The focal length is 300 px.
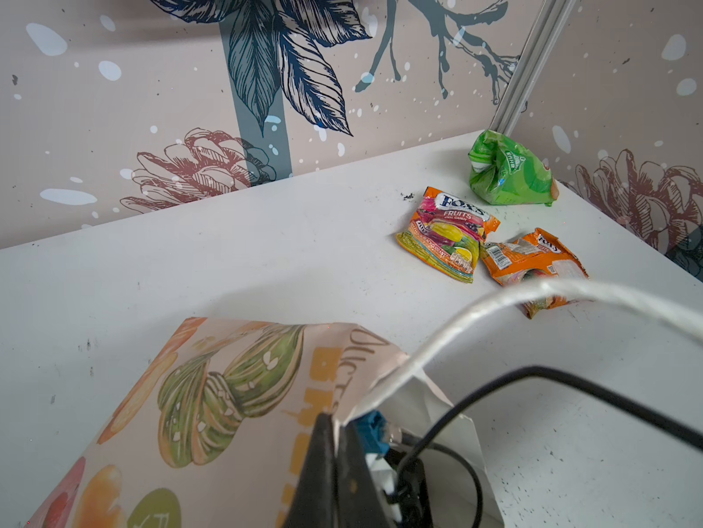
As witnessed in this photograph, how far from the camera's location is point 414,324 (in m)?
0.419

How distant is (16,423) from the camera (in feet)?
0.965

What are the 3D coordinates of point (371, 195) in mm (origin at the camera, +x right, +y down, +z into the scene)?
(38, -126, 579)

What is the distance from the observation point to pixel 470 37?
0.602m

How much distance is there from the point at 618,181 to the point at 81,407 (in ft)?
3.071

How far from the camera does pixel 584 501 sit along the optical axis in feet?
1.044

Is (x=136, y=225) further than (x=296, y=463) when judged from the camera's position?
Yes

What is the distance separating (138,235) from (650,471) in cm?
71.9

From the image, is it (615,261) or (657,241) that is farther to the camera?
(657,241)

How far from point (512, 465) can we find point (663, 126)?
59.8cm

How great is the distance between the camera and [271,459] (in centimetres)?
9.6

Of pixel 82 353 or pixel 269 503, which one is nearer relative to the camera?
pixel 269 503

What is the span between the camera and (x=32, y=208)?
418 mm

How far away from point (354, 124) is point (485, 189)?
0.917 ft

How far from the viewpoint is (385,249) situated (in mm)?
497

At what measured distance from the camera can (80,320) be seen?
367 mm

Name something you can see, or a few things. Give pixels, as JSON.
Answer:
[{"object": "white cord handle", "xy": [505, 297]}]

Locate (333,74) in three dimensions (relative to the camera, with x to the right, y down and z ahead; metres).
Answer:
(-0.033, -0.315, 0.520)
